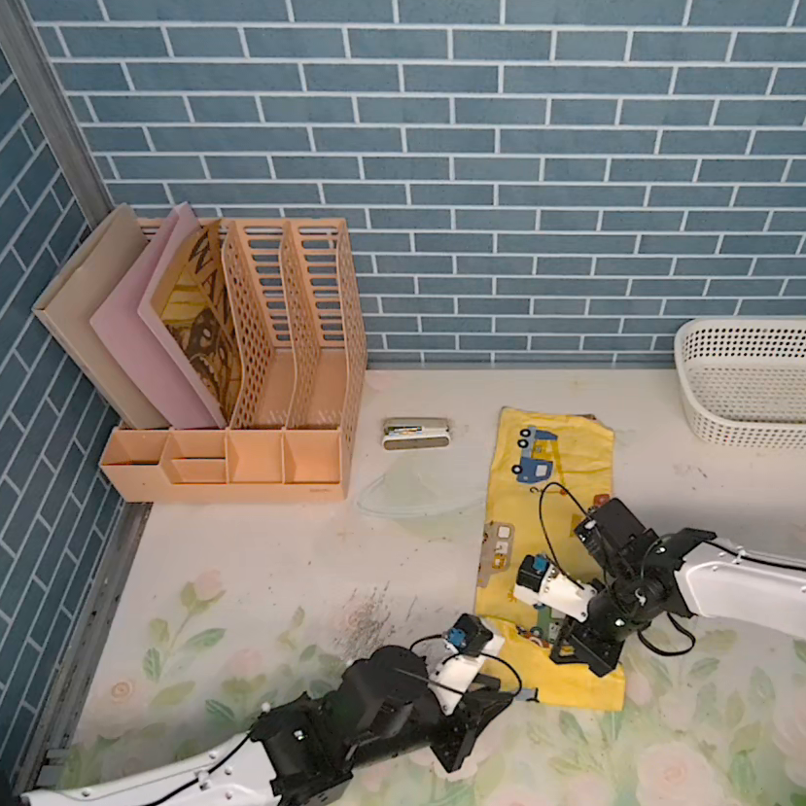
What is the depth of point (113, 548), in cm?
106.0
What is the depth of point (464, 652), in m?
0.69
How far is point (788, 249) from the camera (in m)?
1.09
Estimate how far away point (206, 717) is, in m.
0.87
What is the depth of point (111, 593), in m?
0.99
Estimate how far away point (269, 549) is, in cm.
102.0
